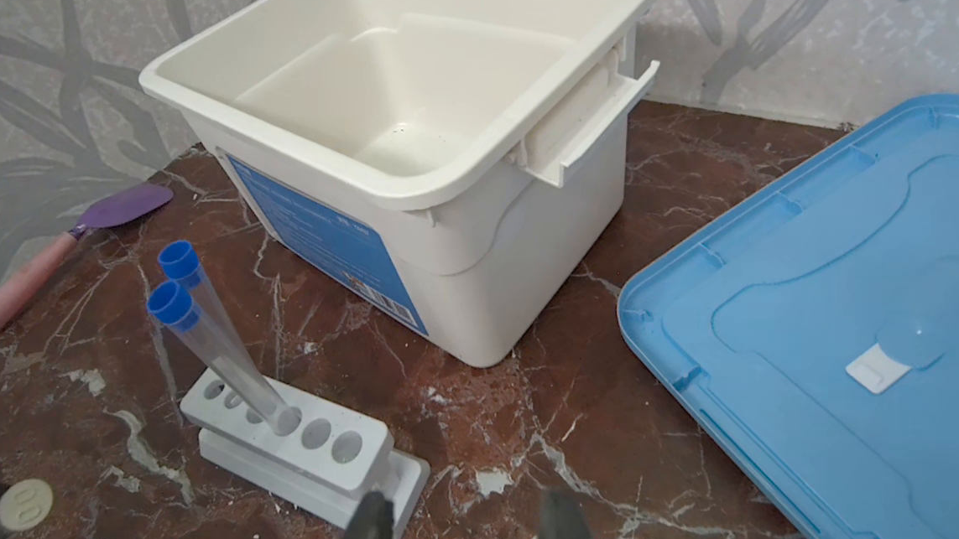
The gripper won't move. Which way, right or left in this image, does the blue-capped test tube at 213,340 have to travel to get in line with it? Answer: right
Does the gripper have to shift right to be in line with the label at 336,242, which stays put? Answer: nope
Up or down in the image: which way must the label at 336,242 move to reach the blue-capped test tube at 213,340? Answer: down
